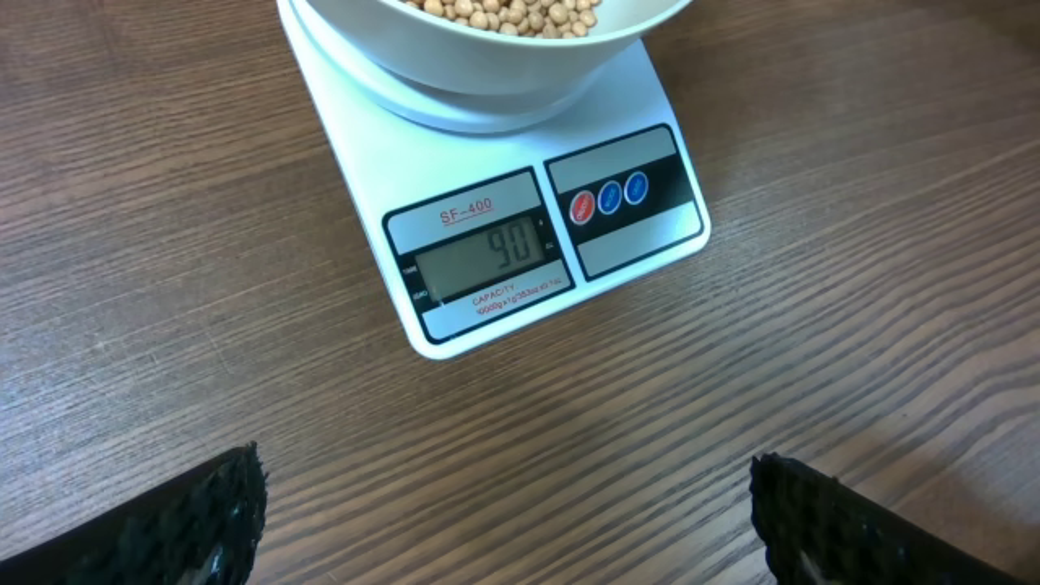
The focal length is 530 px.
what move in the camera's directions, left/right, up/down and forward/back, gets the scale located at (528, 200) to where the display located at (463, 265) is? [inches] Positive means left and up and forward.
(+1.0, -1.1, -0.4)

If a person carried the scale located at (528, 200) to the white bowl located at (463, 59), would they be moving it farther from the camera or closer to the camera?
closer

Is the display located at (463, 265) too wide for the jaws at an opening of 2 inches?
No

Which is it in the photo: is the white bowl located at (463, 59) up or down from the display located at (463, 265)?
up

